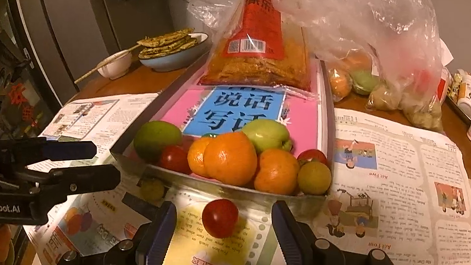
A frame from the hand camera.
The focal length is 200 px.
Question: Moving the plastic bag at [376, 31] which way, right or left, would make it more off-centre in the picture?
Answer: right

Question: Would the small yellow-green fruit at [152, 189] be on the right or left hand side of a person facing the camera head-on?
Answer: right

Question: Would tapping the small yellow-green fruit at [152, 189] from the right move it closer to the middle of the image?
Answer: no

